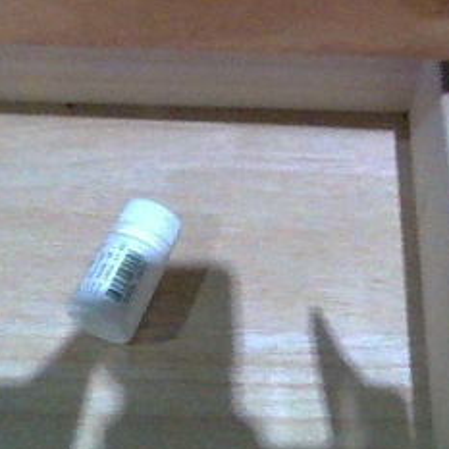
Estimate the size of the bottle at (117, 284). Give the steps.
Physical size ≈ 6.0 cm
Edge pixels: (93, 335), (157, 205)
Apparent size = √((157 − 93)² + (335 − 205)²) = 145 px
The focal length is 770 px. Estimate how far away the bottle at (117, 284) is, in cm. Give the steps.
Depth = focal length × physical size / apparent size = 770 × 6.0 / 145 = 31.9 cm
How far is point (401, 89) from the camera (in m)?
0.369
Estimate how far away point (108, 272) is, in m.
0.310
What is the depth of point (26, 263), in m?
0.349
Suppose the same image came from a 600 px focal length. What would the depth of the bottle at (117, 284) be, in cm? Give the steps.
Depth = focal length × physical size / apparent size = 600 × 6.0 / 145 = 24.8 cm
